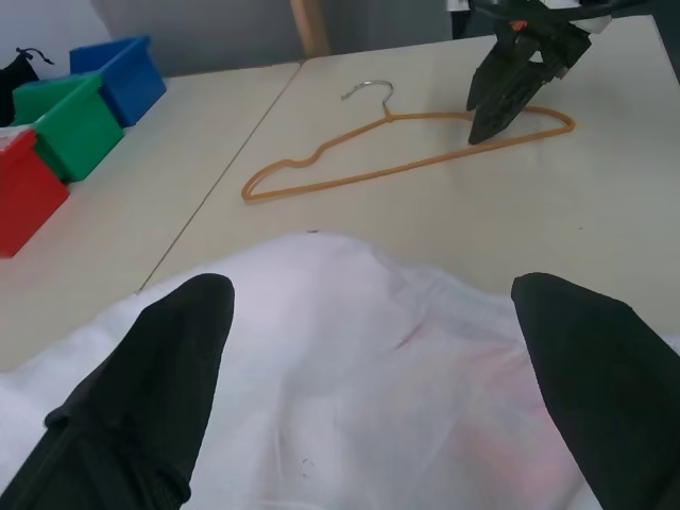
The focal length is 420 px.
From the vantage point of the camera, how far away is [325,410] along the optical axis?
0.618 feet

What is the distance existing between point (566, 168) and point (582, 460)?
28.2 centimetres

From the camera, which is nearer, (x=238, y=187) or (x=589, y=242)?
(x=589, y=242)

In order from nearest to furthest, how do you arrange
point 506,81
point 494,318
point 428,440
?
point 428,440, point 494,318, point 506,81

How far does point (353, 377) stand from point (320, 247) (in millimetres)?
80

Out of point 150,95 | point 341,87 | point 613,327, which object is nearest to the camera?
point 613,327

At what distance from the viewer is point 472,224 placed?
0.961ft

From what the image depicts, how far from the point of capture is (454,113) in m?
0.391

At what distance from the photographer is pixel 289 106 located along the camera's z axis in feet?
1.616

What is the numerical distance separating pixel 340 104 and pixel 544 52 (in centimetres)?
22.9

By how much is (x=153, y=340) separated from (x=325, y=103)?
446 mm

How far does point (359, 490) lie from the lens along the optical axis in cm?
16.7

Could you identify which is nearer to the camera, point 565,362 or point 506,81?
point 565,362

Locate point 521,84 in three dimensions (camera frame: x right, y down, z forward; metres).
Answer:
(0.135, -0.127, 0.306)

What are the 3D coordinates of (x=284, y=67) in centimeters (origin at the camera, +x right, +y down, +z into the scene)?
(-7.6, -26.5, 58.2)

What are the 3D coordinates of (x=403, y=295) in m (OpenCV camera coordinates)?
(0.034, 0.021, 0.223)

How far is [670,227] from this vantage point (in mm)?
248

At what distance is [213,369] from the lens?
0.086m

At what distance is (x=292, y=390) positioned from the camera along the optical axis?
0.673 ft

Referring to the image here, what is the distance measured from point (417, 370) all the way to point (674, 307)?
14.3 centimetres

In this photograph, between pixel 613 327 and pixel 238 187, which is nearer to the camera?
pixel 613 327

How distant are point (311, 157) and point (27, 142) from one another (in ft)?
0.976

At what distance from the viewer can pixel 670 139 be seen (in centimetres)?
29.8
